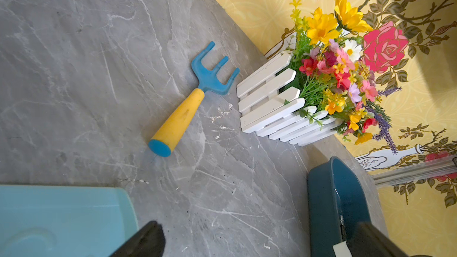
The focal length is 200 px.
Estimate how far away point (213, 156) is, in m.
0.278
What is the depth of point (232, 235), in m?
0.255
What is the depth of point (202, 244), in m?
0.223
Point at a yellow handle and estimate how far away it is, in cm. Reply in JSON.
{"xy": [162, 143], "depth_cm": 20.9}
